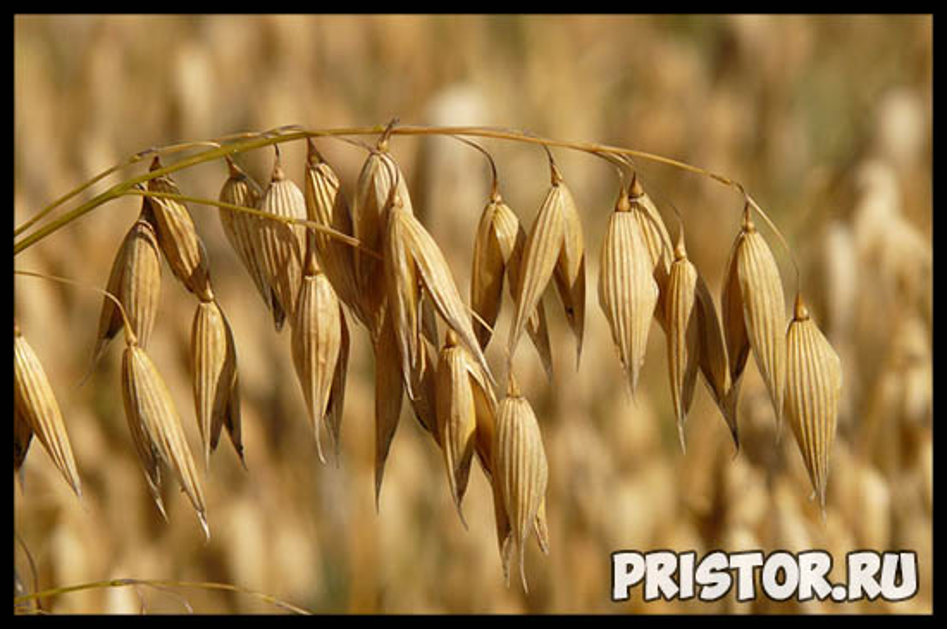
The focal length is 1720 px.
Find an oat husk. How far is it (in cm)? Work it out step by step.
Location: (755, 314)
Opposite edges: (748, 205), (777, 424)
Apparent span = sqrt((777 - 748)^2 + (424 - 205)^2) = 221 px
Actual span ≈ 2.3 cm
Depth = focal length * actual span / apparent span = 1720 * 2.3 / 221 = 17.9 cm
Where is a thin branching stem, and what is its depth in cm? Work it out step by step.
Location: (310, 133)
Opposite edges: (14, 230), (730, 181)
Apparent span = sqrt((730 - 14)^2 + (230 - 181)^2) = 718 px
Actual span ≈ 7.2 cm
Depth = focal length * actual span / apparent span = 1720 * 7.2 / 718 = 17.2 cm
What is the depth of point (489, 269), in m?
0.186
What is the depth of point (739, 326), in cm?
18.8
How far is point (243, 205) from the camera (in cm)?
18.1
